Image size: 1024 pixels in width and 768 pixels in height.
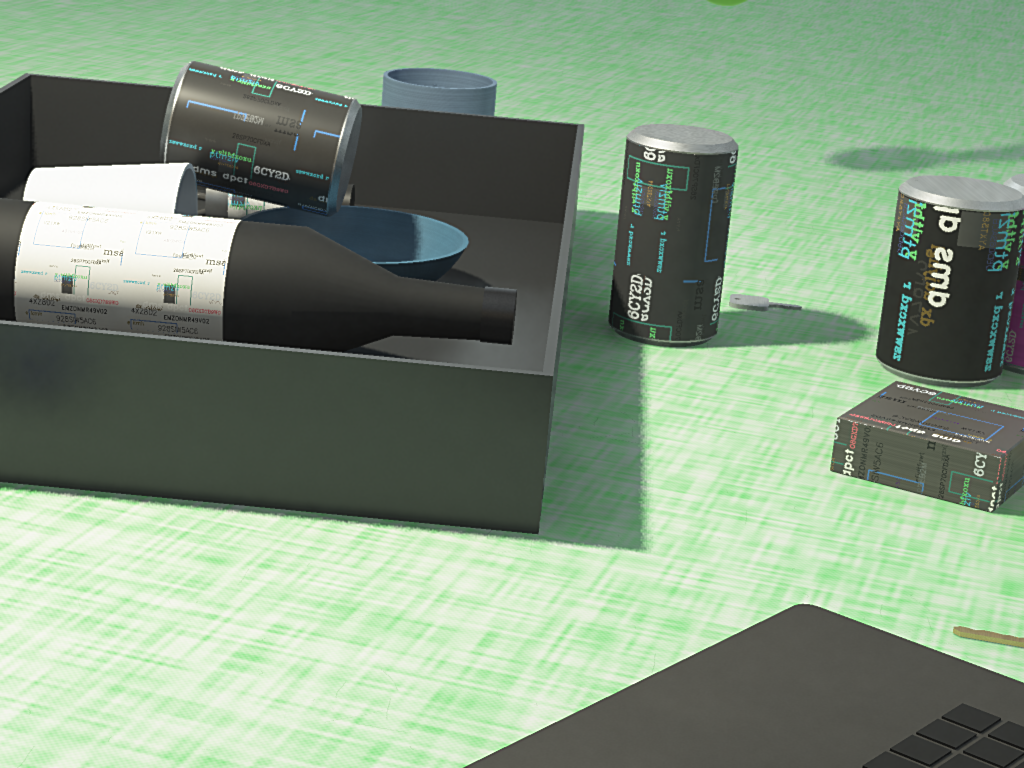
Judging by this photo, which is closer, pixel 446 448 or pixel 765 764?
pixel 765 764

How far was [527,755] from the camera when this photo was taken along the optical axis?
2.399ft

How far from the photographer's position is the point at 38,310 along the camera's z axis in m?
1.120

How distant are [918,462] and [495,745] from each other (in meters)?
0.363

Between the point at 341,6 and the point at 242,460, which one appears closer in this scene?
the point at 242,460

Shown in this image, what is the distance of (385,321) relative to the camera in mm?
1131

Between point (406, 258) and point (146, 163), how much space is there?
0.280m

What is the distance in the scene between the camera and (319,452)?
953 millimetres

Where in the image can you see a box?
(933, 445)

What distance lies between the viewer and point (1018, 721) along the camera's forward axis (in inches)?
31.04

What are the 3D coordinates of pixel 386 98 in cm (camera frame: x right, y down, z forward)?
(-9.3, -21.1, 157.2)

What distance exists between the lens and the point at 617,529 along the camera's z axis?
0.973 m

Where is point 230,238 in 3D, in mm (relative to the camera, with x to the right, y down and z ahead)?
(-148, -77, 1121)

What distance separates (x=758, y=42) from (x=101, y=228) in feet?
4.890

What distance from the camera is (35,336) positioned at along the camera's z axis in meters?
0.944

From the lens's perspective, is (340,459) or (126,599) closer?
(126,599)

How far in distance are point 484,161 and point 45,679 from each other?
79.4 centimetres

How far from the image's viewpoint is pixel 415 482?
955 millimetres
